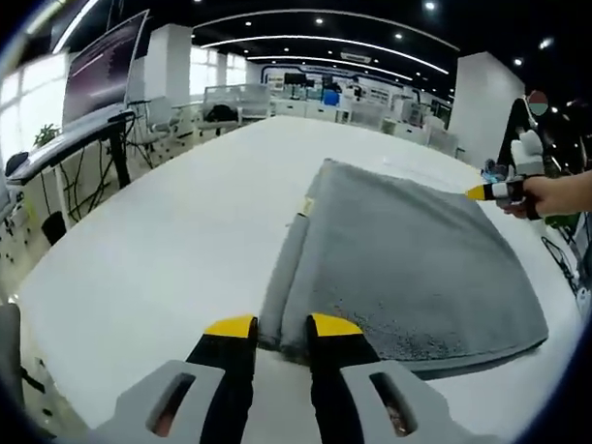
distance from the grey towel @ (414, 269) to the white table @ (171, 249) is roughly 0.23 m
Looking through the camera, the white table @ (171, 249) is about 0.17 m away.
Between the point at (284, 286) and the grey towel @ (414, 269), the nearer to the camera turns out to be the point at (284, 286).
From the lens, the point at (292, 254) is about 0.17 m away.
